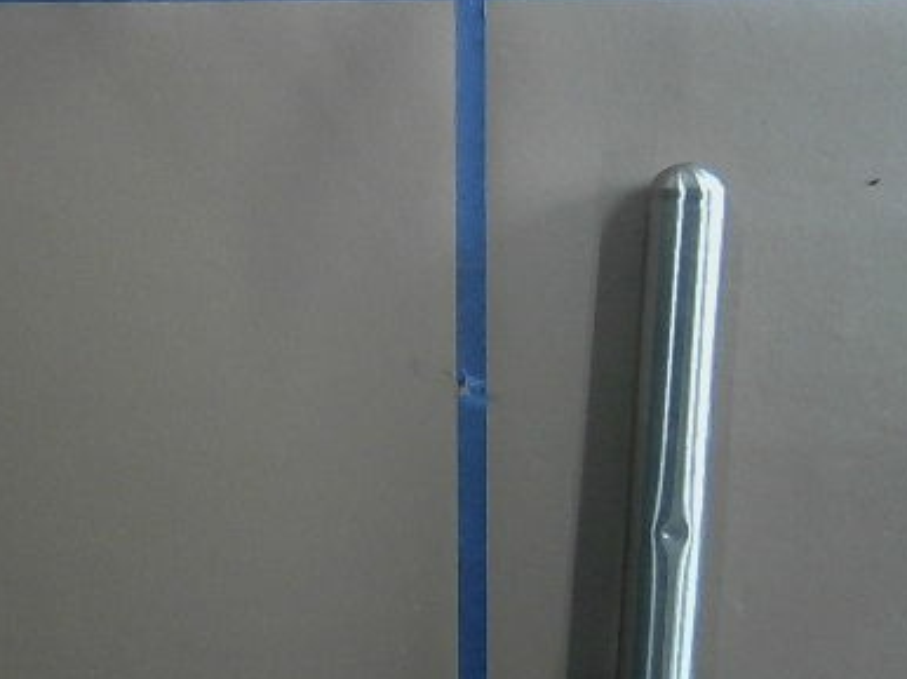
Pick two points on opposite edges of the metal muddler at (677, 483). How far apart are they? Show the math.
True size: about 2.4 cm
Edge pixels: (631, 481), (706, 485)
Apparent size = sqrt((706 - 631)^2 + (485 - 481)^2) = 75 px
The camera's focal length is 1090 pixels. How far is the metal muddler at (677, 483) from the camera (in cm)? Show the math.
Depth = focal length * true size / apparent size = 1090 * 2.4 / 75 = 34.9 cm
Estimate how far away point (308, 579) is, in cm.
36.8
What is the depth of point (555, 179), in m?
0.362
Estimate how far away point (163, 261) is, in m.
0.358
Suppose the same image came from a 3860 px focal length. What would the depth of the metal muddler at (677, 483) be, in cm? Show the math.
Depth = focal length * true size / apparent size = 3860 * 2.4 / 75 = 123.5 cm
